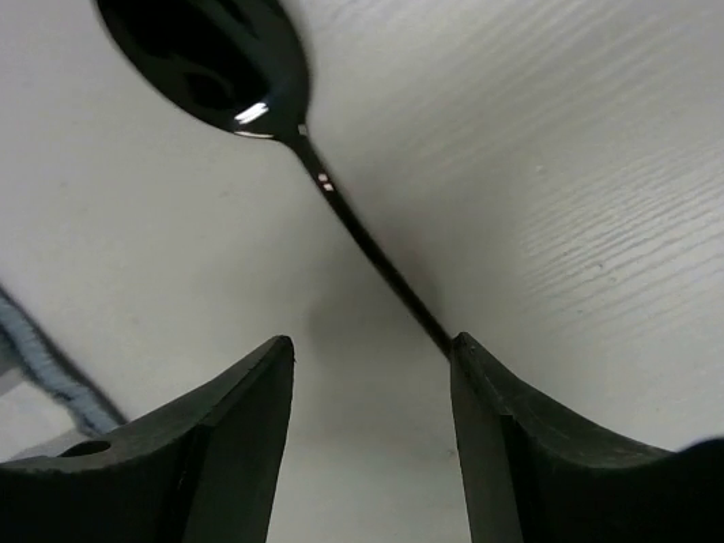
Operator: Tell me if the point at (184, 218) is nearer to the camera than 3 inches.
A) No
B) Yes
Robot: A
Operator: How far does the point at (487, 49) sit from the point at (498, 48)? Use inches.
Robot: 0.1 inches.
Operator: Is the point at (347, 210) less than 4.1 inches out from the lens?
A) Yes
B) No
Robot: B
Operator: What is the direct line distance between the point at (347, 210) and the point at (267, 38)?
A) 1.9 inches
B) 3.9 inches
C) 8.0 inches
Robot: A
